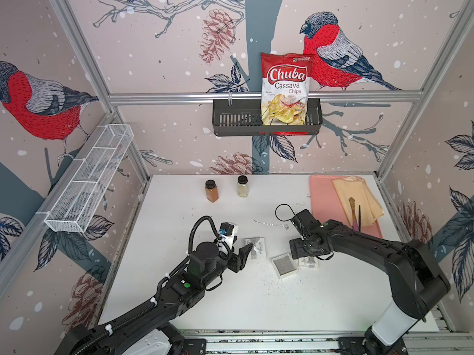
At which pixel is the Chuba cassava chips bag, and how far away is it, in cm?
(285, 78), 84.5 cm
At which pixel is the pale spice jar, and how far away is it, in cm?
(242, 185), 108.5 cm
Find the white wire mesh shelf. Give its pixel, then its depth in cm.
(76, 207), 71.6 cm
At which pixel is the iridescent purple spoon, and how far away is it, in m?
(351, 200), 1.112 m
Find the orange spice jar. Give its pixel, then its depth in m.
(211, 191), 1.067 m
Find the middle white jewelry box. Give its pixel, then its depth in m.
(258, 251), 0.917 m
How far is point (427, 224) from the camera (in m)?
0.946
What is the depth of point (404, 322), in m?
0.540
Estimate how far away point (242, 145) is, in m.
1.148
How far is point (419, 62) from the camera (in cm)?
86.9
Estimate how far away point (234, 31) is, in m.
0.812
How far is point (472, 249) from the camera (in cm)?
75.2
